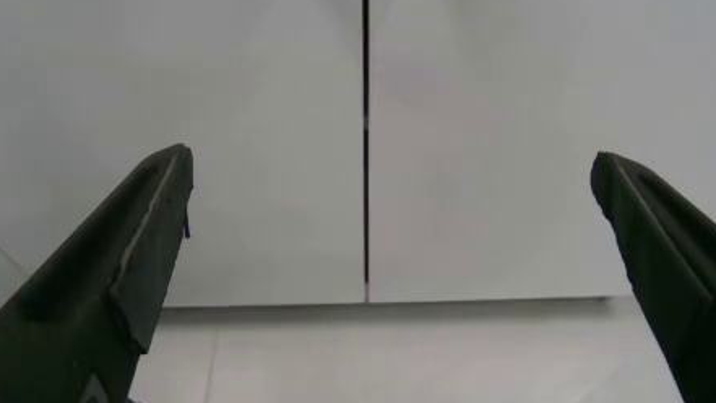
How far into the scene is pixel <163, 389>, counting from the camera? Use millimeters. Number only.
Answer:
654
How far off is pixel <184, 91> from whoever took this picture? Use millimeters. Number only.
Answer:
382
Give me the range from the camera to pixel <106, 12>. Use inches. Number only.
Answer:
13.1
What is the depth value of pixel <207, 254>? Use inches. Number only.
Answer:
21.1
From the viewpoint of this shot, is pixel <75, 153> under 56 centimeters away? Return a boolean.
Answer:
true
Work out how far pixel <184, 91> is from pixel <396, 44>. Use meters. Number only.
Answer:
0.159
